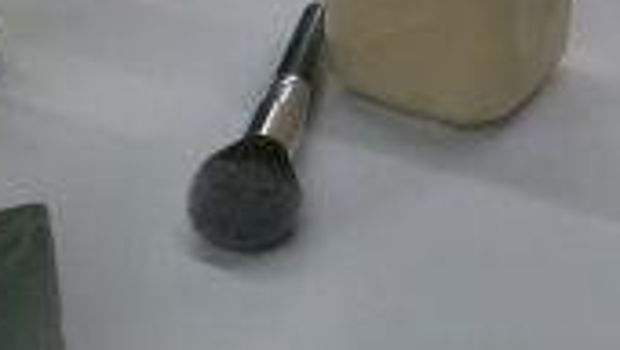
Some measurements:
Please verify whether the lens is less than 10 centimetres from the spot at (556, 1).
Nope
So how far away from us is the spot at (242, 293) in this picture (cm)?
It's about 23.4 centimetres away.
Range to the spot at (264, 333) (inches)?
8.7 inches.
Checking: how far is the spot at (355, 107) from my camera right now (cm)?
It's roughly 31.6 centimetres from the lens.
